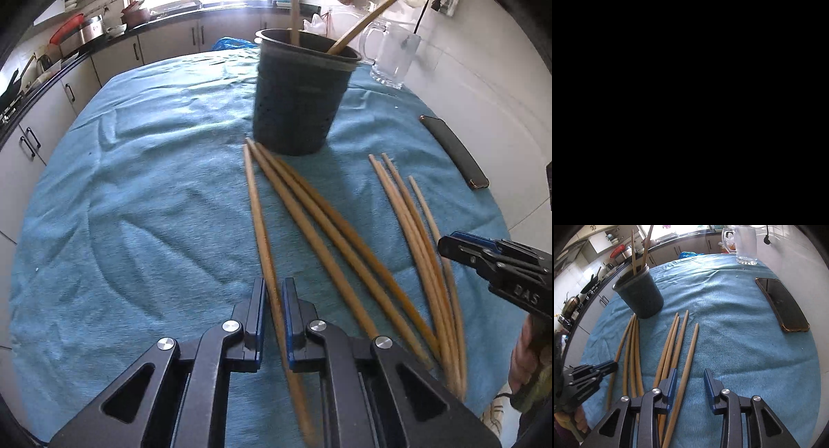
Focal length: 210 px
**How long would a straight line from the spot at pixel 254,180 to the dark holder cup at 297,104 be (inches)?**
2.7 inches

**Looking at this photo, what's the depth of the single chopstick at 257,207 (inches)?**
6.1 inches

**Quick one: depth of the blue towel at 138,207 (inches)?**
5.7 inches

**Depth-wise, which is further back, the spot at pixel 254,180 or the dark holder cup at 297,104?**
the spot at pixel 254,180

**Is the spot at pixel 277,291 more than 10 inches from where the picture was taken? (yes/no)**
no

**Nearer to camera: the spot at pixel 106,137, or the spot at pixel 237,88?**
the spot at pixel 106,137

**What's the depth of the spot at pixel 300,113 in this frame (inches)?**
5.6 inches

